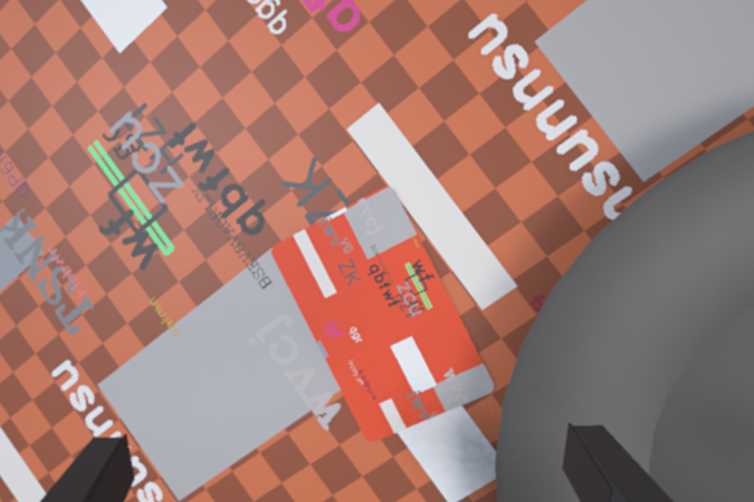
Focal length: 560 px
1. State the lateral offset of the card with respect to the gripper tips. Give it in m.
0.015 metres to the right
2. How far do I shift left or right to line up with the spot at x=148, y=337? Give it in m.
0.082 metres to the left
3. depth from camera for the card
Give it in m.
roughly 0.214 metres
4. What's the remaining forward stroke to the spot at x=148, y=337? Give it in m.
roughly 0.102 metres
